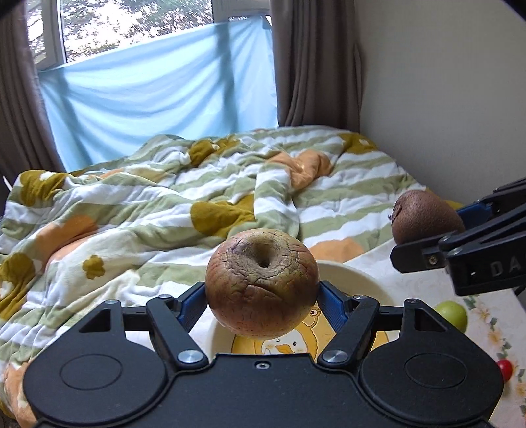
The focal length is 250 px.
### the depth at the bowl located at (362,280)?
23.8 cm or so.

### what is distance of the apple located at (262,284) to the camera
11.0 cm, roughly.

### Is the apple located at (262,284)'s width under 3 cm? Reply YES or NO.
NO

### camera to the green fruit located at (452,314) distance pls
Roughly 17.7 cm.

